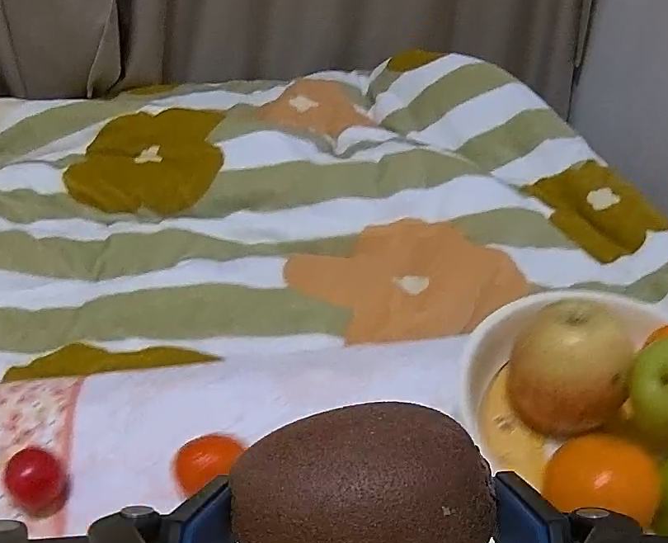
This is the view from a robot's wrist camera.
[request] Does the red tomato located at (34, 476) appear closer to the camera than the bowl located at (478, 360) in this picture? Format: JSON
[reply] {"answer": true}
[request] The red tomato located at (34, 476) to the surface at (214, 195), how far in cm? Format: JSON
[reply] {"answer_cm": 60.2}
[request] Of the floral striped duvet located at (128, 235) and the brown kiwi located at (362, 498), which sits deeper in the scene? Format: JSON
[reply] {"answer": "floral striped duvet"}
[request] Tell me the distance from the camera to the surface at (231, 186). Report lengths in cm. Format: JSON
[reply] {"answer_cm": 83.1}
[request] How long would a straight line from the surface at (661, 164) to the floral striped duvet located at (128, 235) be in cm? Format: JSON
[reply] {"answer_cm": 99.9}
